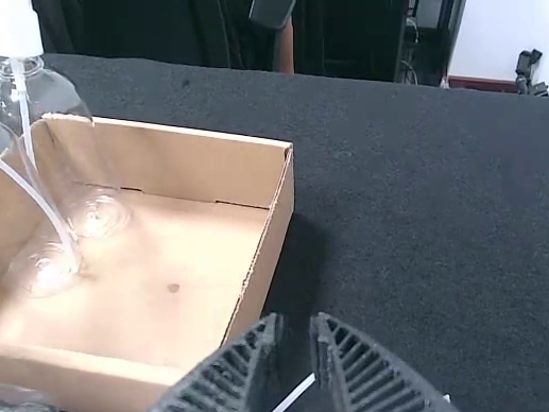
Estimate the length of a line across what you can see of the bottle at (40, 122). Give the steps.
Actual size ≈ 3.5 cm
Edges: (18, 135), (82, 101)
Apparent size = √((82 − 18)² + (135 − 101)²) = 72 px
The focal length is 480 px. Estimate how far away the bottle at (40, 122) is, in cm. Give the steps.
Distance = focal length × actual size / apparent size = 480 × 3.5 / 72 = 23.3 cm
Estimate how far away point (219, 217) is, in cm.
29.0
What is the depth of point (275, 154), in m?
0.266
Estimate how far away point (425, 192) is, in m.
0.311
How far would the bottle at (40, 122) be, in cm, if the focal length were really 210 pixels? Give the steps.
Distance = focal length × actual size / apparent size = 210 × 3.5 / 72 = 10.2 cm
